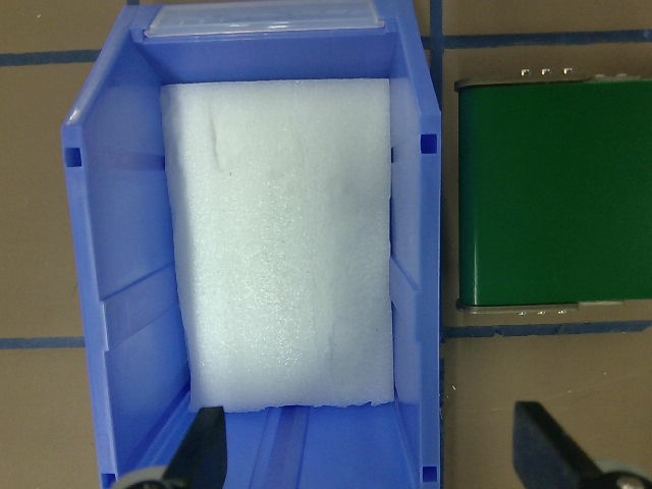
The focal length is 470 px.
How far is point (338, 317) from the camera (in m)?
0.372
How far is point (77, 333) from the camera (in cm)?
40.8
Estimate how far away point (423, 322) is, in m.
0.264
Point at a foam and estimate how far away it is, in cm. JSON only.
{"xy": [277, 165], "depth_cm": 36.0}
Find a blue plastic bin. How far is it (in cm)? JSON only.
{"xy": [359, 447], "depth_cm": 33.5}
